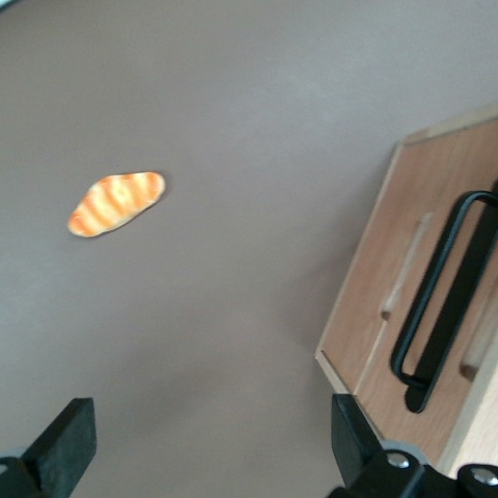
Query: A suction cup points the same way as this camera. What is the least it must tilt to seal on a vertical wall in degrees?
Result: 82
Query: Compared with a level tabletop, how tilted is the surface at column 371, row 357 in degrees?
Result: 88
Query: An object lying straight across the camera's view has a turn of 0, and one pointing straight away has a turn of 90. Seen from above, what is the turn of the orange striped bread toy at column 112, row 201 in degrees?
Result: 33
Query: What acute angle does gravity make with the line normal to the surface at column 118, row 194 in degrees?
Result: 13
